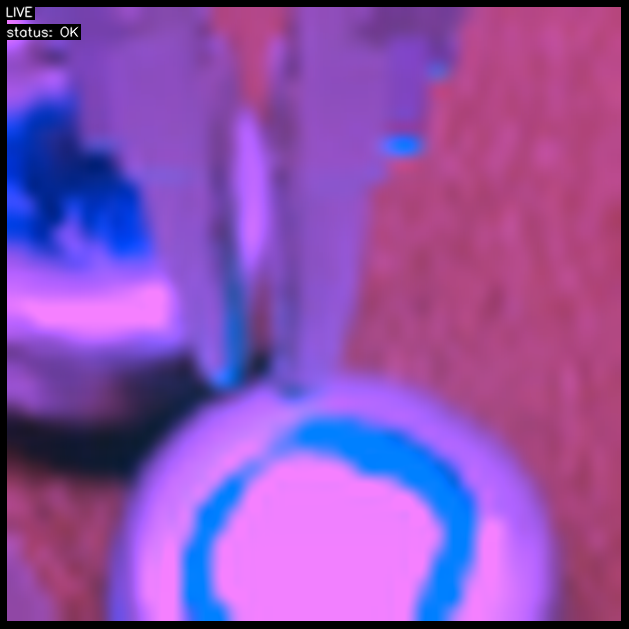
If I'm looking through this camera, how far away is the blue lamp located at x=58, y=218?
~25.2 centimeters
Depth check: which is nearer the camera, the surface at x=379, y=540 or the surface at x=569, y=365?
the surface at x=379, y=540
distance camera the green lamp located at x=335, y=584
~21.3 centimeters
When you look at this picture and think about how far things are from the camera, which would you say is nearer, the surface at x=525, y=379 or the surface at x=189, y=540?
the surface at x=189, y=540
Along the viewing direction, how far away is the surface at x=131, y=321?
~24.4 centimeters
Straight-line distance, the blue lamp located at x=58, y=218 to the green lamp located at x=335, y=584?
~7.9 centimeters
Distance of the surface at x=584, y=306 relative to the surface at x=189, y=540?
~10.3 centimeters
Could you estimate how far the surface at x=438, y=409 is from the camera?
~23.9 centimeters
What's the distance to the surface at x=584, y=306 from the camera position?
~29.1 centimeters
